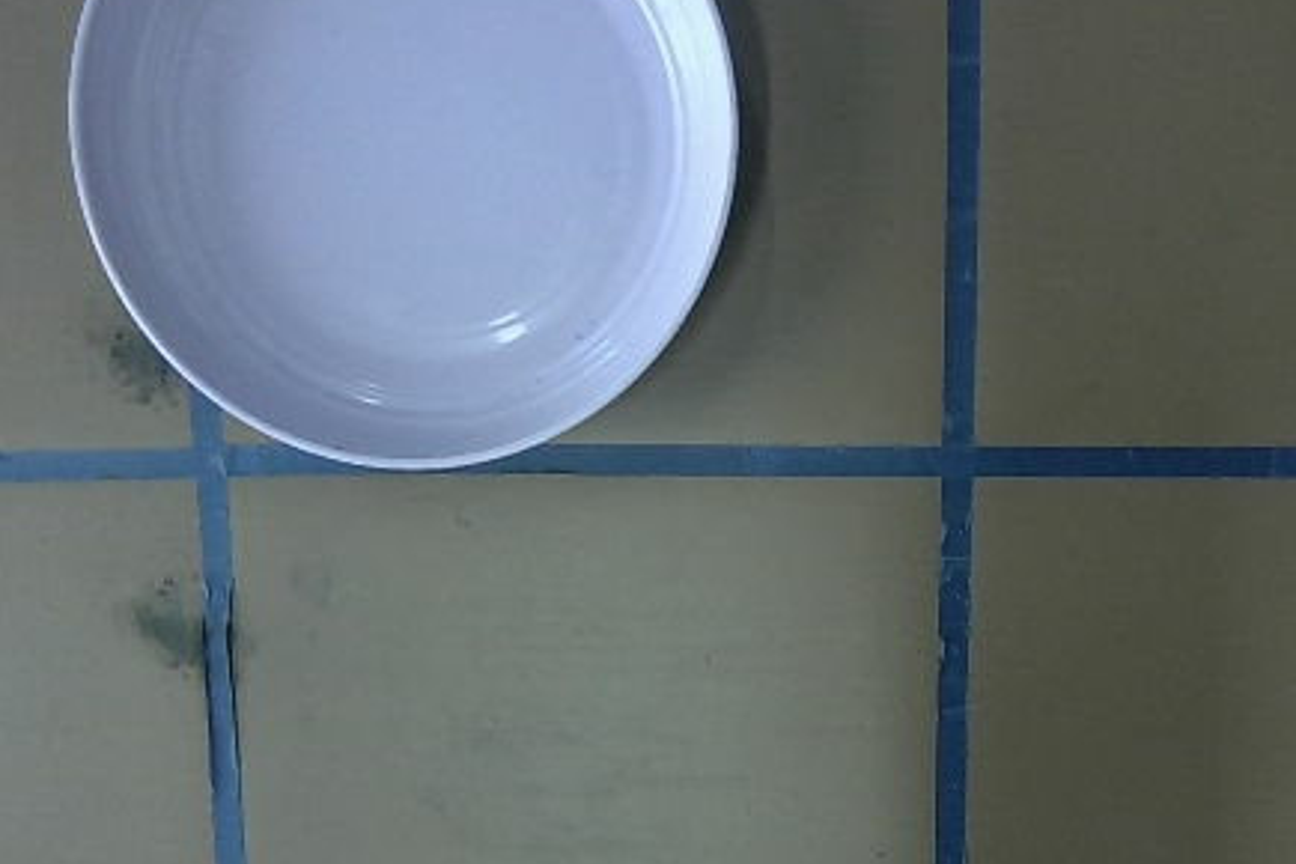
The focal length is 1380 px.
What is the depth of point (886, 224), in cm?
42.3
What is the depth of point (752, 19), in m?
0.417
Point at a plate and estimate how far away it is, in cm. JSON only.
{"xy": [403, 114], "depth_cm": 42.4}
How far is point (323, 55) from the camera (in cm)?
42.2
